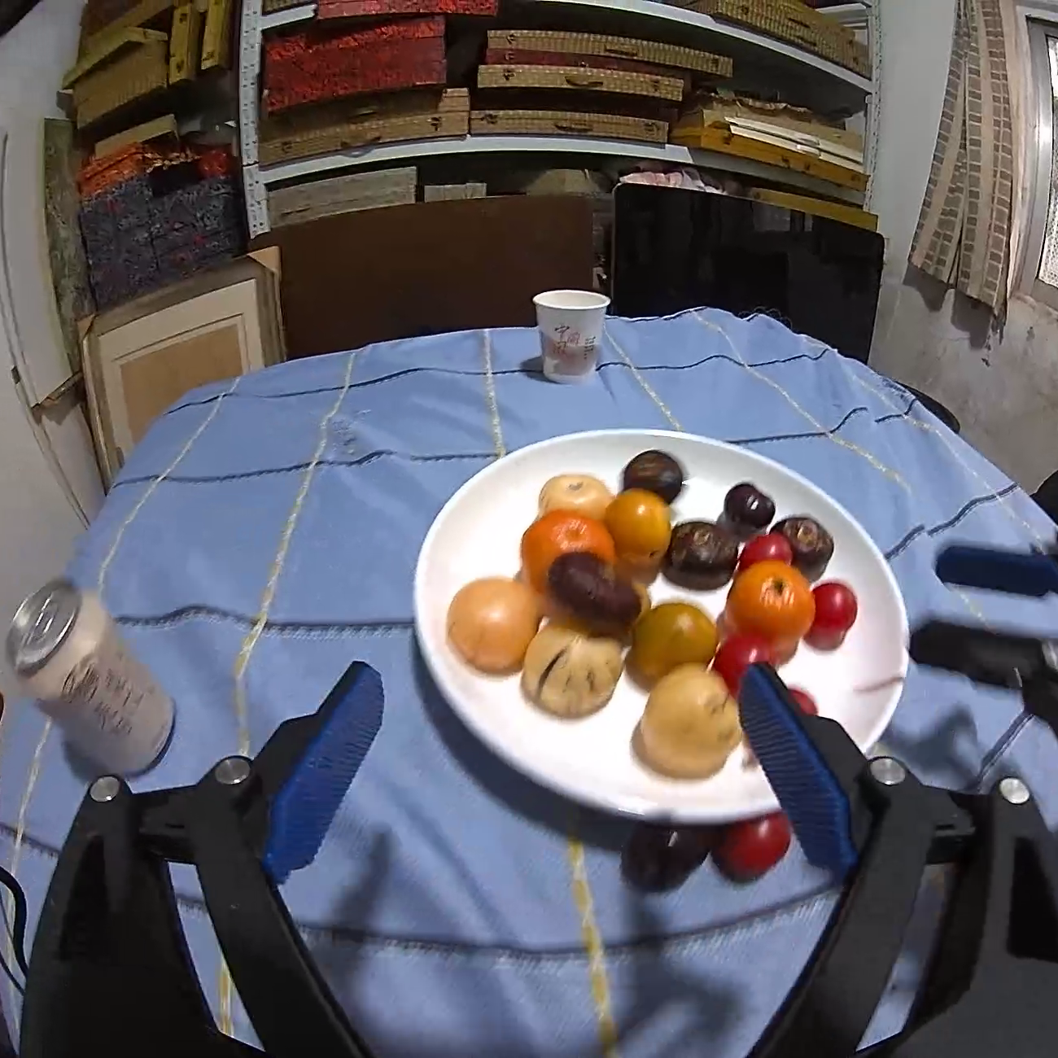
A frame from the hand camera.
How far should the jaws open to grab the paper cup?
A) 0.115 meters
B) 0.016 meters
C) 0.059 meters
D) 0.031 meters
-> C) 0.059 meters
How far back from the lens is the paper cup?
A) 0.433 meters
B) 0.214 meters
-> A) 0.433 meters
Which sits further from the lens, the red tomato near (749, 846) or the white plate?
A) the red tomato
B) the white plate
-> B) the white plate
